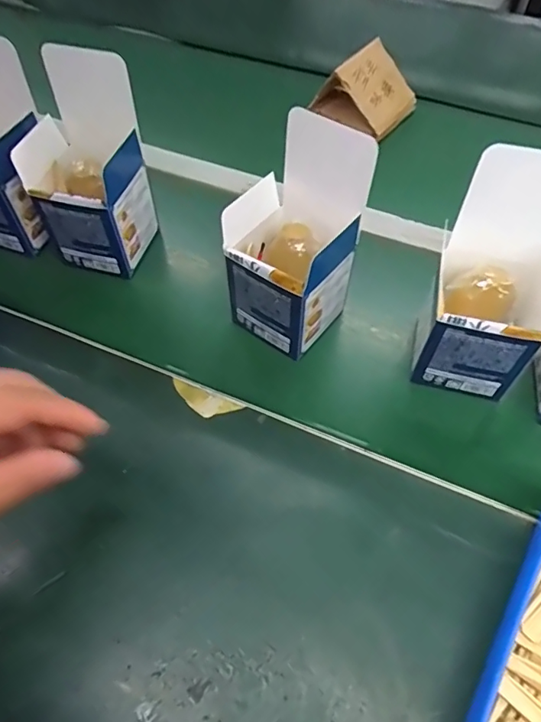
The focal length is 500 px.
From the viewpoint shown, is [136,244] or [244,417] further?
[136,244]

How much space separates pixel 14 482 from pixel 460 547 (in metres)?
0.313

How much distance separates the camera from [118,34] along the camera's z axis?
646 millimetres

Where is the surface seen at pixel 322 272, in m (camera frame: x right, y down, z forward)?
(0.043, -0.072, 0.407)

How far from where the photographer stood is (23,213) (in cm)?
50.0

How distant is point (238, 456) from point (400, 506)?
13.8 centimetres

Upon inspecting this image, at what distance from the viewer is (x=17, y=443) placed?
0.879 feet

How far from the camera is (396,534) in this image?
15.08 inches

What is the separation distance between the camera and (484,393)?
441 millimetres

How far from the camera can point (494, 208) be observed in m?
0.390

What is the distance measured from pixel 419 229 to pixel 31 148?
1.352 feet

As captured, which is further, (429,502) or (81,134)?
(81,134)

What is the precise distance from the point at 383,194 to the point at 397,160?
0.052m

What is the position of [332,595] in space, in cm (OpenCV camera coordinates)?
(4.5, 17.1, 36.2)

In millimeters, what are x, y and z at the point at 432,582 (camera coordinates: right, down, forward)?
(119, 163, 365)

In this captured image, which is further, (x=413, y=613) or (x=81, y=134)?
(x=81, y=134)

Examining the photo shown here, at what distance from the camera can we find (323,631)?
349 millimetres

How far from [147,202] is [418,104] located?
422 mm

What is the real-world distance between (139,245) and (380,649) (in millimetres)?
428

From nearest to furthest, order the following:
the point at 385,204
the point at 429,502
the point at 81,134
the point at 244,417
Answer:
1. the point at 429,502
2. the point at 244,417
3. the point at 81,134
4. the point at 385,204

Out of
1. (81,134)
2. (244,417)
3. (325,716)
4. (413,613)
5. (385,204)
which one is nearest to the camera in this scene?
(325,716)

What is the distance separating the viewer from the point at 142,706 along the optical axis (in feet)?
1.039

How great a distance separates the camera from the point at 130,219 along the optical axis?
1.634 ft
